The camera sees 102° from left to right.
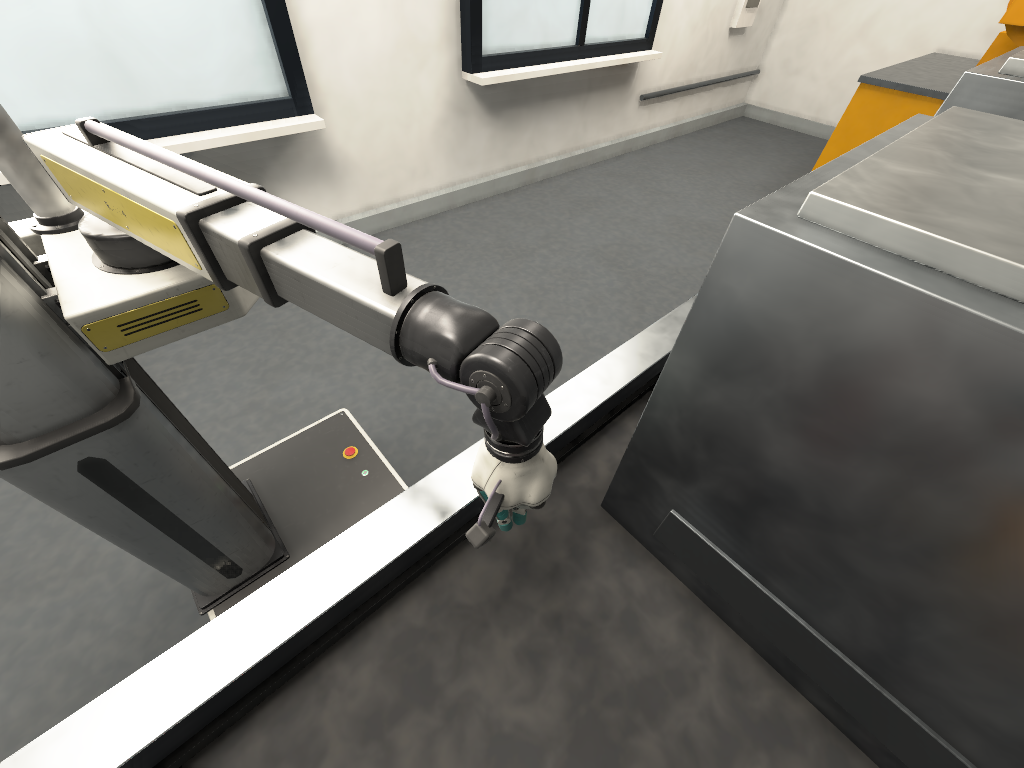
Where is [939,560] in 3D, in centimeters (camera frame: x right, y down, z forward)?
(30.4, 12.5, 29.4)

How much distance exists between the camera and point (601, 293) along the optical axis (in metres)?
2.478

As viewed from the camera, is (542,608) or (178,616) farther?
(178,616)

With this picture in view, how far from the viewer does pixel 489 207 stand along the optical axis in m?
3.170

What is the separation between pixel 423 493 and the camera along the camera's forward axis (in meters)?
0.544

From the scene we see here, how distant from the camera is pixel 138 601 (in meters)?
1.259

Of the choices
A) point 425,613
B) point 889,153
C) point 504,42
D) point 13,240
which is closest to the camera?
point 889,153

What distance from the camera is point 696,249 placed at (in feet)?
9.505

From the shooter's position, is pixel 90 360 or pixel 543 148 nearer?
pixel 90 360

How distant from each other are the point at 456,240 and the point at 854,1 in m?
4.971

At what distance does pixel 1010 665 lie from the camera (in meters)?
0.291

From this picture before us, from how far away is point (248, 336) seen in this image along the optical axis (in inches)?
81.47

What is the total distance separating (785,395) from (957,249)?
0.421ft

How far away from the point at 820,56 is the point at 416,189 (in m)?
4.894

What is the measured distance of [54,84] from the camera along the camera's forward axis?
62.04 inches

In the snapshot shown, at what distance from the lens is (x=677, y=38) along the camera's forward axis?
3769mm

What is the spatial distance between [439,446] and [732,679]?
1.332 m

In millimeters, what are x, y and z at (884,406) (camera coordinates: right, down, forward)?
(248, 15, 274)

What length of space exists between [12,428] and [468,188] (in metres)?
2.981

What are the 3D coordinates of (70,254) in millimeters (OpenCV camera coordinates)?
(-680, -199, 636)

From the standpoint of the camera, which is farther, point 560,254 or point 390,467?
point 560,254

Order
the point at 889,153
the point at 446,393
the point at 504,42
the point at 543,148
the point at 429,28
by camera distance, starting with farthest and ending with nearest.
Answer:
1. the point at 543,148
2. the point at 504,42
3. the point at 429,28
4. the point at 446,393
5. the point at 889,153

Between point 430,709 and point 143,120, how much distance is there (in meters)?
2.468
